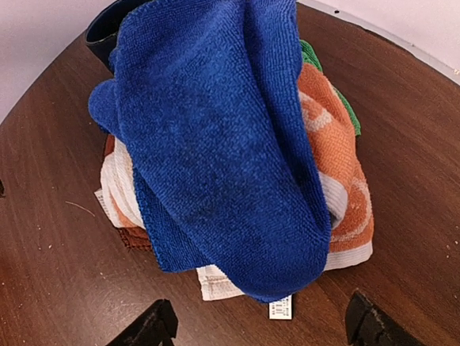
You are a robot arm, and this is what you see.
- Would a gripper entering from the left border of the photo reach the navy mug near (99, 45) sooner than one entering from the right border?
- yes
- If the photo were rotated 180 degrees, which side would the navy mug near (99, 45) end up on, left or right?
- right
